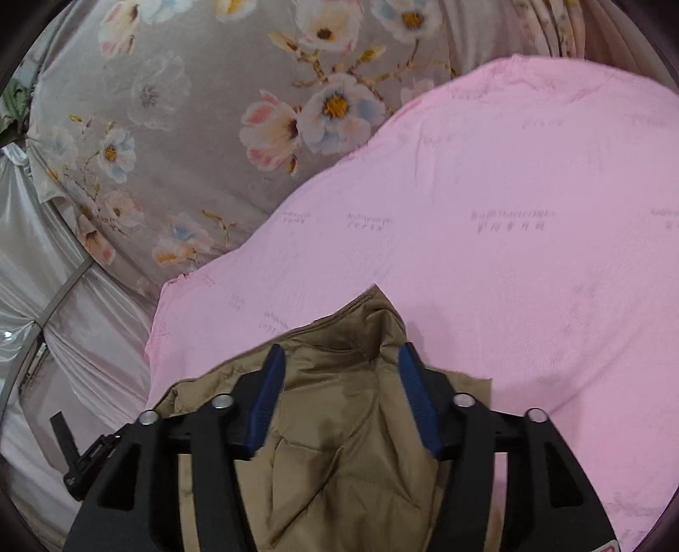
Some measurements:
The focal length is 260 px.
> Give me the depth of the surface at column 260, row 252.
0.624 meters, roughly.
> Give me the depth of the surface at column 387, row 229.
0.354 meters, roughly.
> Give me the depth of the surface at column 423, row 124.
0.485 meters, roughly.
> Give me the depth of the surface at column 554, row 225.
0.178 meters, roughly.
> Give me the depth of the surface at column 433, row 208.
0.315 meters, roughly.
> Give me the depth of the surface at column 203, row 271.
0.789 meters, roughly.
